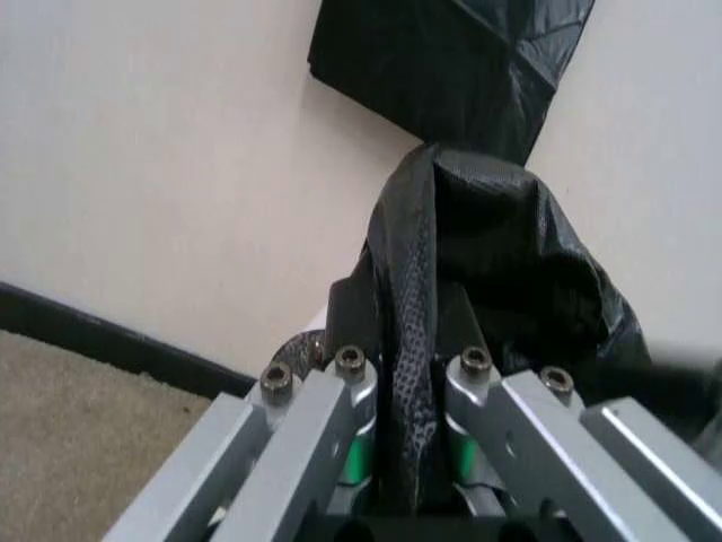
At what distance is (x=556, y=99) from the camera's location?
49.5 centimetres

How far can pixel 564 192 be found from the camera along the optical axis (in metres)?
0.53

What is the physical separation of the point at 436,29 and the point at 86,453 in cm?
56.8

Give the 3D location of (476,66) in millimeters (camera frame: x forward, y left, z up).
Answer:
(436, -140, 186)

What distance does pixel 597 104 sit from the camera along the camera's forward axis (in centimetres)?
50.1

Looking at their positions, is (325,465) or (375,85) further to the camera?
(375,85)

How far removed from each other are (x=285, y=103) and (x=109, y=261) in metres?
0.30

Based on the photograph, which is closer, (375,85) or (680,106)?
(375,85)

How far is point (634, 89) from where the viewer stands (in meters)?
0.50

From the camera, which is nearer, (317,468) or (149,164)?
(317,468)

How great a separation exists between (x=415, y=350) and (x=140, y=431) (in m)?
0.53

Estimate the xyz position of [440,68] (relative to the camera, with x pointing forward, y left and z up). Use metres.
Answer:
(0.433, -0.096, 0.182)

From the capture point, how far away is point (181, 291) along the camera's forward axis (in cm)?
53.1

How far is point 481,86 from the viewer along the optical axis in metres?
0.44

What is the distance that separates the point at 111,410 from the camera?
1.626 ft

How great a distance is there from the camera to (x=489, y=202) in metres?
0.13

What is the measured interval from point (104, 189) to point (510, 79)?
0.53m
